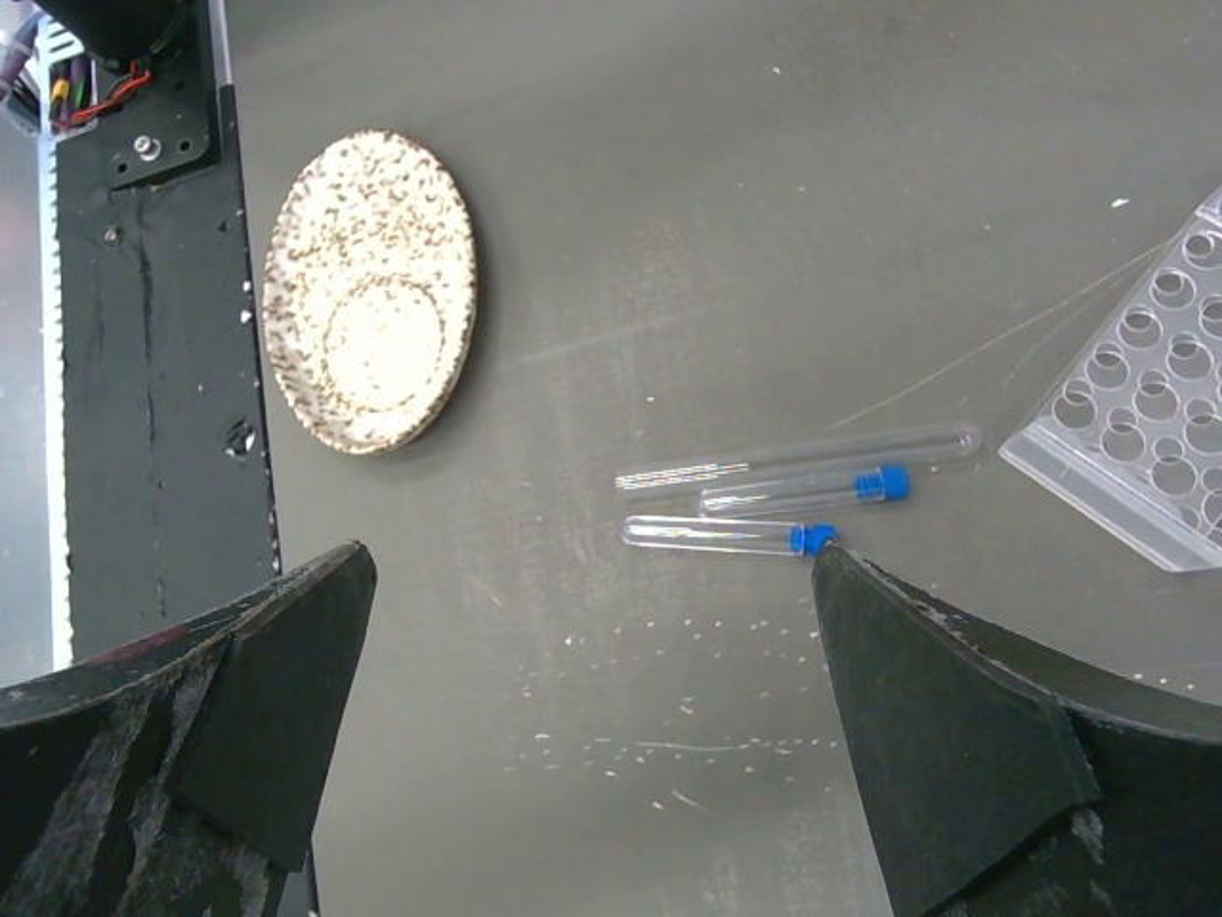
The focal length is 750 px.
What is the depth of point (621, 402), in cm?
33.8
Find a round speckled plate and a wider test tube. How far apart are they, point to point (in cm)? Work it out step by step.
Round speckled plate: pixel (371, 256), depth ≈ 37.3 cm
Wider test tube: pixel (919, 447), depth ≈ 30.7 cm
Offset in the image plane ≈ 26.5 cm
Depth offset = 37.3 - 30.7 = 6.6 cm
Distance = √(offset in the image plane² + depth offset²) = √(26.5² + 6.6²) = 27.3 cm
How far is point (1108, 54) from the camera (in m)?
0.32
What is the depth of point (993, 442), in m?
0.30
